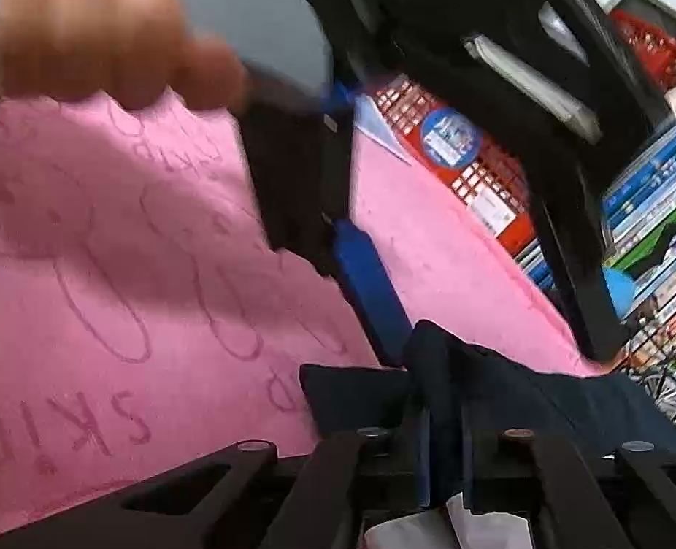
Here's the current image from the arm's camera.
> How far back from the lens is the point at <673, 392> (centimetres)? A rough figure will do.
51 cm
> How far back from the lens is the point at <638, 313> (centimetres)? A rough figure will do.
54 cm
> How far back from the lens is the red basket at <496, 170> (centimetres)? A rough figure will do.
63 cm
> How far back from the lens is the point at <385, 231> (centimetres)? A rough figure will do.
39 cm
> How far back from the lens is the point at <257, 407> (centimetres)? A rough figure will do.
16 cm
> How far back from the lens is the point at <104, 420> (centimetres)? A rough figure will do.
12 cm
